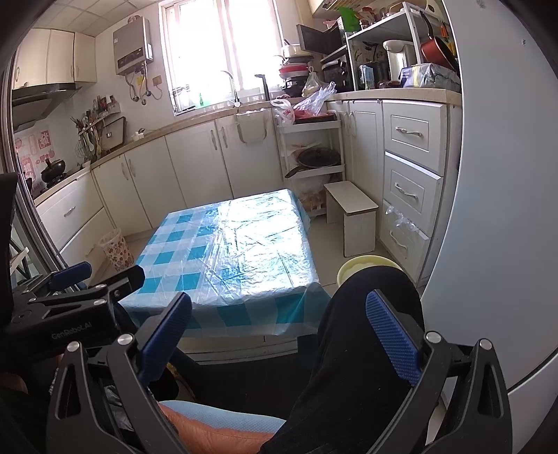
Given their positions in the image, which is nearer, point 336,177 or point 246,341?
point 246,341

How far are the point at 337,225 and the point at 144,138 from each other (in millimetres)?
1446

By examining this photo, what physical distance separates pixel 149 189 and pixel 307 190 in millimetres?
1151

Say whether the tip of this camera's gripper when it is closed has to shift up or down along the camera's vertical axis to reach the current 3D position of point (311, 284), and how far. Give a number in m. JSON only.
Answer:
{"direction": "down", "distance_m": 0.054}

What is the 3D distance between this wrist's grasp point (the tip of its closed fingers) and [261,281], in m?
0.289

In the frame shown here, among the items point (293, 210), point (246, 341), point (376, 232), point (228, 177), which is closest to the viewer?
point (293, 210)

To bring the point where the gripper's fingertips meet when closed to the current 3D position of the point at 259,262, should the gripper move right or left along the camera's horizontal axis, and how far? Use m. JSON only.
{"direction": "left", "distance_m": 0.043}

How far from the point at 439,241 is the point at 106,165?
2.068 metres

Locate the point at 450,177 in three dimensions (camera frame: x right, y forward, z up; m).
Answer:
(0.511, 0.475, 0.171)

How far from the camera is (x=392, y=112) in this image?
24.04 inches

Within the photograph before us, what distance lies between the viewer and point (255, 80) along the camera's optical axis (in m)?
1.539

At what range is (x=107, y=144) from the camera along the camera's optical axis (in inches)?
55.53

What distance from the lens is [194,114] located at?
5.281ft

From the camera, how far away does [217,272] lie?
45.8 cm

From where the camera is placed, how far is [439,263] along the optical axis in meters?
0.403

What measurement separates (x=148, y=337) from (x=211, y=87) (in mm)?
2072

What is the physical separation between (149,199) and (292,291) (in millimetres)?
1505

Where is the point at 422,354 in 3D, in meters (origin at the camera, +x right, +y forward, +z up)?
(0.057, 0.061, -0.047)

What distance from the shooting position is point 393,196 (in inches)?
30.93

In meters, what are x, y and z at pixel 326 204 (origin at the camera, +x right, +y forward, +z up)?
(0.284, 1.249, 0.175)

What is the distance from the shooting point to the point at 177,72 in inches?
55.22

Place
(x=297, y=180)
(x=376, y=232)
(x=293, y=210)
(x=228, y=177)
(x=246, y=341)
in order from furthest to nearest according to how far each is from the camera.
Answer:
(x=228, y=177) → (x=297, y=180) → (x=376, y=232) → (x=246, y=341) → (x=293, y=210)

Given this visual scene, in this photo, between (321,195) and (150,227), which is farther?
(150,227)

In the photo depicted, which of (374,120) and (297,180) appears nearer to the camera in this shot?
(374,120)

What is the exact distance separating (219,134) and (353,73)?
0.951 m

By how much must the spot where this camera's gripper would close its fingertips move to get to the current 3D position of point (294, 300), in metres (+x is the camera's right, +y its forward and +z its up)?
(0.027, 0.240, -0.082)

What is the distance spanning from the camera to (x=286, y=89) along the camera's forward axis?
1.446 meters
